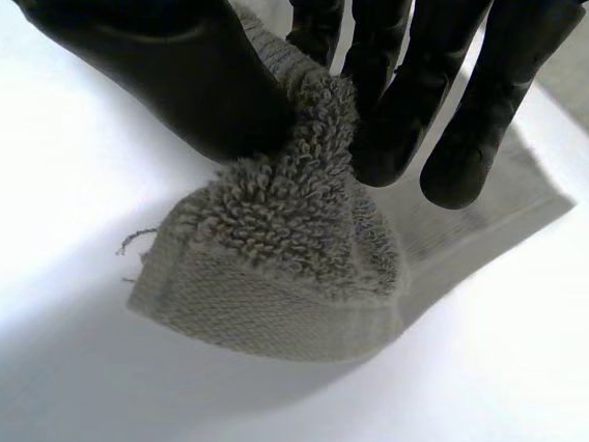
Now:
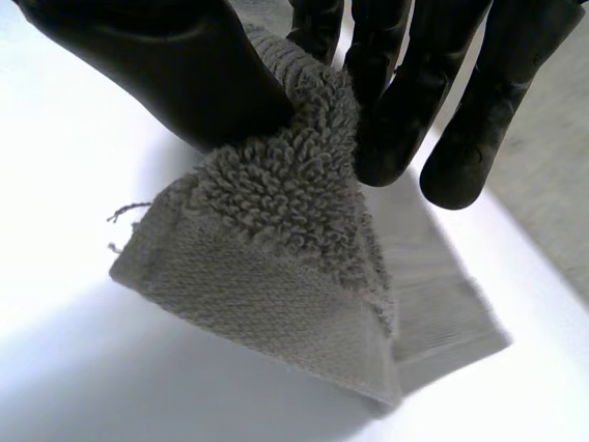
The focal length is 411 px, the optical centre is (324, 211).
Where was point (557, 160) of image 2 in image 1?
out of view
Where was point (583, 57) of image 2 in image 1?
out of view
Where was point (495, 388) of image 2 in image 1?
[568, 266]
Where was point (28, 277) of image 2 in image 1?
[117, 171]
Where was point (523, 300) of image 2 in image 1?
[584, 187]
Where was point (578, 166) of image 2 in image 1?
out of view
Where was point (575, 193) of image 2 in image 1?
out of view
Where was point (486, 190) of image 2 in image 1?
[535, 82]
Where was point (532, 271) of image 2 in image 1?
out of view
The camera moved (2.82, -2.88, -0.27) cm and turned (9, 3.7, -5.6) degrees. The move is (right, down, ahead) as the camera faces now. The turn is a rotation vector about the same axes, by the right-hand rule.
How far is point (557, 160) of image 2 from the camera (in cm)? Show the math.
In image 1: out of view, so can't triangulate
Depth by eye ≈ 56.3 cm
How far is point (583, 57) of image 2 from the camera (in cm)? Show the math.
In image 1: out of view, so can't triangulate
Depth by eye ≈ 52.5 cm
